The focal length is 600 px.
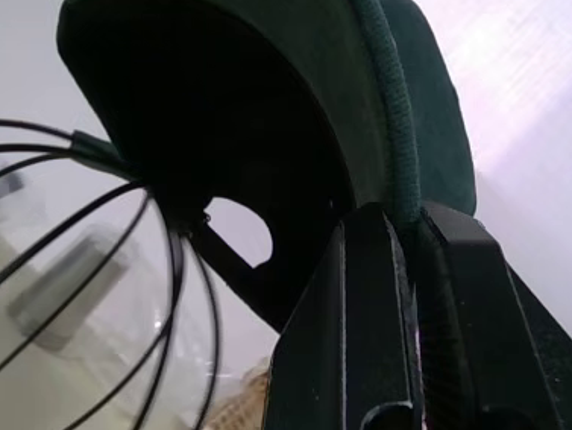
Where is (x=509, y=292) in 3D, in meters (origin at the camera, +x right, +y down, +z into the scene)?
(0.026, 0.009, 0.070)

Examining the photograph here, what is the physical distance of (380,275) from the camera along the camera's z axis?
0.239 feet

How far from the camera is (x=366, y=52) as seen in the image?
0.282 feet

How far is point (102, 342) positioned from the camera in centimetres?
56.0

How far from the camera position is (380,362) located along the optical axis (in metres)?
0.063

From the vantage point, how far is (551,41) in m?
0.681

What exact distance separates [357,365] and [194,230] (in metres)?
0.170

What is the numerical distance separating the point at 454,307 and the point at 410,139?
0.030m

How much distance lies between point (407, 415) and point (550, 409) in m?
0.014

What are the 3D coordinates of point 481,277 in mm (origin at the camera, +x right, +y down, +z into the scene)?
(23, 7, 71)

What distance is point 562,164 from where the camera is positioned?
0.694 meters

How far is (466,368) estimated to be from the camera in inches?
2.48

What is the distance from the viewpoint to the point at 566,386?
0.204ft

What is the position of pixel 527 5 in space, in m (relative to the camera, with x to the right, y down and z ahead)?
(0.282, -0.245, 0.676)

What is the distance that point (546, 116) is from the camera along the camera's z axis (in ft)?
2.258
